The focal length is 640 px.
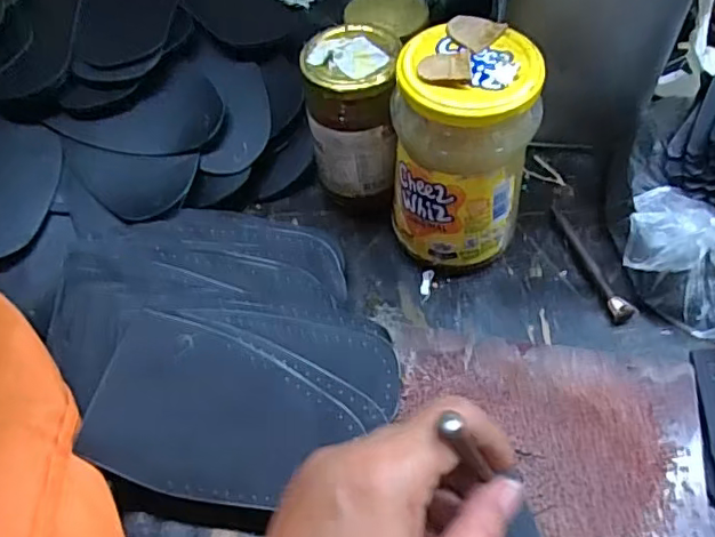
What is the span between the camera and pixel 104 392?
330 mm

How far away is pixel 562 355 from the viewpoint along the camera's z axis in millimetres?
347

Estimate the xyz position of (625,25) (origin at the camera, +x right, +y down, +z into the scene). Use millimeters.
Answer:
(161, -146, 382)

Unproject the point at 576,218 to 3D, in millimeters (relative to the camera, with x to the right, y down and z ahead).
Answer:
(147, -33, 427)

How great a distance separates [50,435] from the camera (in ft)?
1.032

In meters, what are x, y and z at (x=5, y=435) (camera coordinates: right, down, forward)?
(-0.166, 0.079, 0.300)

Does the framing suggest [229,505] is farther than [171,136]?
No

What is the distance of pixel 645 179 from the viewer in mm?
386

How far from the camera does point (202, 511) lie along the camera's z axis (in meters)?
0.317

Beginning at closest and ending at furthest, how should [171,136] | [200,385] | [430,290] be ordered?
1. [200,385]
2. [430,290]
3. [171,136]

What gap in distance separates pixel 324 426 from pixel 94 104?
298mm

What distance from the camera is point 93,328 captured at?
13.82 inches

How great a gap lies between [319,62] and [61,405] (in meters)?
0.228

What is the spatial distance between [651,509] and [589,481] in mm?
29

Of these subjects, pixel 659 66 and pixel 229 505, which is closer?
pixel 229 505

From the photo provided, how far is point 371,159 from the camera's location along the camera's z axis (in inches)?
15.37

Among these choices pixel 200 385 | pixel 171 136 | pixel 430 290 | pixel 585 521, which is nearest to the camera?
pixel 585 521

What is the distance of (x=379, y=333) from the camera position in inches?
13.56

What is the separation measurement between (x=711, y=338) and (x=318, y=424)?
0.744ft

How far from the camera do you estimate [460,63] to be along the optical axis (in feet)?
1.042

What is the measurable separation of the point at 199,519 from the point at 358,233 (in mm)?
203

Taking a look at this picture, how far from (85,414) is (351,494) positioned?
18.1 cm
